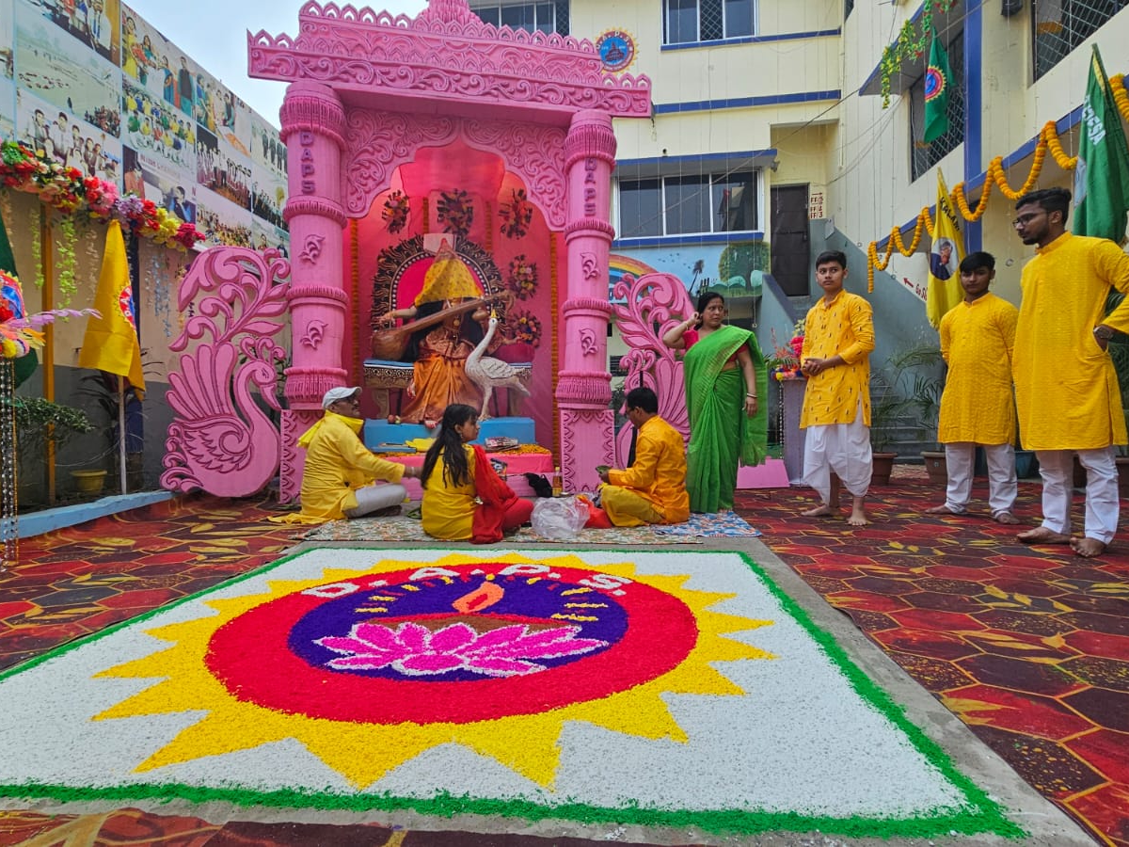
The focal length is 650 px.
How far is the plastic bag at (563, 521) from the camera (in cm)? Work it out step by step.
Edges: (530, 518), (588, 518)
Real size ≈ 37.0 cm
Size in the image = 588 - 530 = 58 px
Distance from the camera = focal length * real size / size in the image = 650 * 37.0 / 58 = 414.7 cm
